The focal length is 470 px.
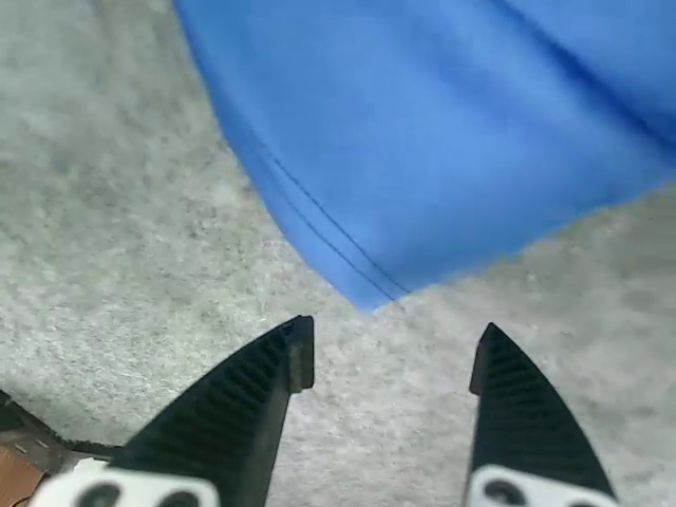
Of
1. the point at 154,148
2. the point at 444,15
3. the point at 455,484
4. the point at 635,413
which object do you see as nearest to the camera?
the point at 444,15

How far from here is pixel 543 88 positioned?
0.391 ft

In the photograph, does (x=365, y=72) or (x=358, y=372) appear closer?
(x=365, y=72)

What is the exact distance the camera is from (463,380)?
18.7 cm

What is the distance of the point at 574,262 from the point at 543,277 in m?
0.010

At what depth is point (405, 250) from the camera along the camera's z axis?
151 millimetres

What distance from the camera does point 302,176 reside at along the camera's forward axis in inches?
5.55

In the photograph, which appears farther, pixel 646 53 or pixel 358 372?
pixel 358 372

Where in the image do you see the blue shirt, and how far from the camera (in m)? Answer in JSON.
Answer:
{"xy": [423, 138], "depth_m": 0.131}

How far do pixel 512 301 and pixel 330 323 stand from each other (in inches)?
2.56

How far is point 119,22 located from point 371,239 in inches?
3.54

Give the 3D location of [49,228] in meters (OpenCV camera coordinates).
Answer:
(-0.103, -0.009, 0.164)

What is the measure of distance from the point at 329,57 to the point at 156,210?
0.247 ft

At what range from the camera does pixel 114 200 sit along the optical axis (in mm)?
154

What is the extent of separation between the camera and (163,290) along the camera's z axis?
17.5 centimetres

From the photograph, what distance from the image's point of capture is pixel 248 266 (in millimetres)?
164

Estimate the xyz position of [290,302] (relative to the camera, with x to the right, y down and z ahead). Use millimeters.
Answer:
(-21, 18, 172)

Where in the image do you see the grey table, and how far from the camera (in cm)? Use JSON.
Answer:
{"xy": [117, 211], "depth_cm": 15.7}

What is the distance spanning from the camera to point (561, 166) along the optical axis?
5.12 inches
